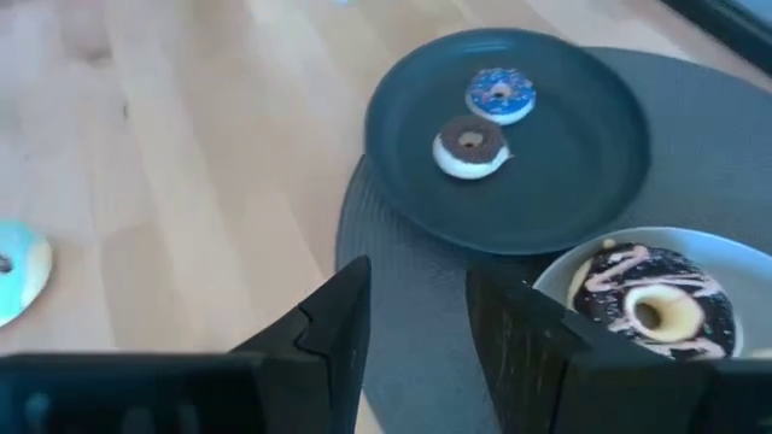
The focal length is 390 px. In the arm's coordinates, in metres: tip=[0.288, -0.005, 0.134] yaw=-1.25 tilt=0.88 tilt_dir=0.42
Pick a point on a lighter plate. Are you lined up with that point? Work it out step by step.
Lighter plate: pixel (736, 268)
Where the gripper would land, going straight down: (430, 365)
Offset right in the image ~ 0.183 m
Offset up in the image ~ 0.049 m
Image right, in the arm's axes = (cos(yaw), sin(yaw)) = (cos(-1.25), sin(-1.25)) = (0.315, -0.949)
Image up, in the arm's axes = (-sin(yaw), cos(yaw)) = (0.949, 0.315)
Move = offset right * image right + offset up * image up = 0.183 * (0.315, -0.949) + 0.049 * (0.949, 0.315) = (0.104, -0.158) m
Target = tip + move = (0.288, -0.005) + (0.104, -0.158) = (0.392, -0.163) m
Distance to move = sqrt(0.104**2 + (-0.158)**2) = 0.189 m
Lined up (within 0.02 m)? 0.189 >= 0.02, so no
